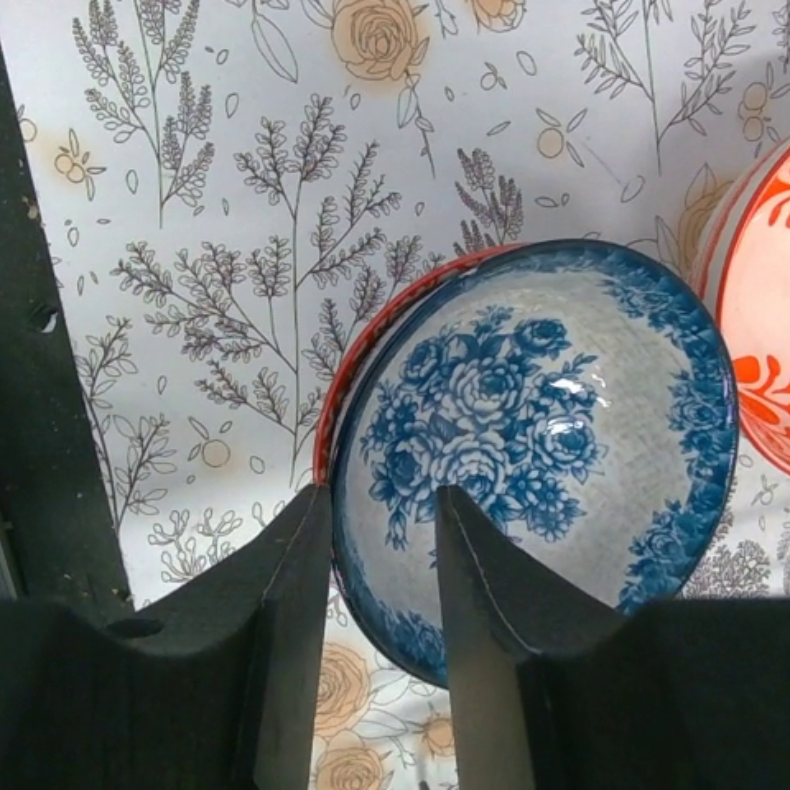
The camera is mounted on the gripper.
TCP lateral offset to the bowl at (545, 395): Right: 4.7 cm
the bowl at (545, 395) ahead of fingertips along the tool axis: 5.8 cm
